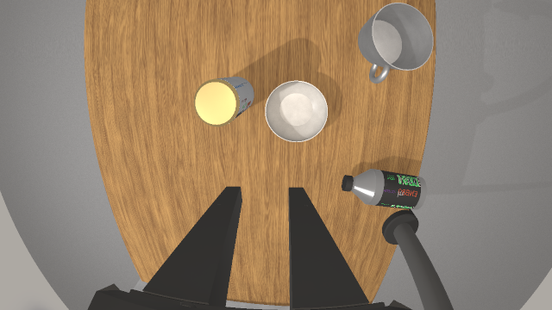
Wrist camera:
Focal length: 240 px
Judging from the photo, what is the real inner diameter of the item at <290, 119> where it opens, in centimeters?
10.3
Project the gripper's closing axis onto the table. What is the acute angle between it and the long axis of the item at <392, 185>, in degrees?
9
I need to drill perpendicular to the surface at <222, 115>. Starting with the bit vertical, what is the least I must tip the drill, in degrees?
0
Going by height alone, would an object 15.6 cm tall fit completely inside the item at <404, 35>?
No
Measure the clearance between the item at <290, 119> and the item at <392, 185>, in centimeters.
9.4
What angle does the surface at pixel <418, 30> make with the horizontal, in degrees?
87
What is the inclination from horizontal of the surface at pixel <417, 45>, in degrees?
86
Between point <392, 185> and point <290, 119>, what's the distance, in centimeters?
22.1
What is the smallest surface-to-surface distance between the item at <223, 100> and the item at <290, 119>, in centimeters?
2.6
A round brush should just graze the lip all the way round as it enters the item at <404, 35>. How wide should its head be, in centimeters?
9.7
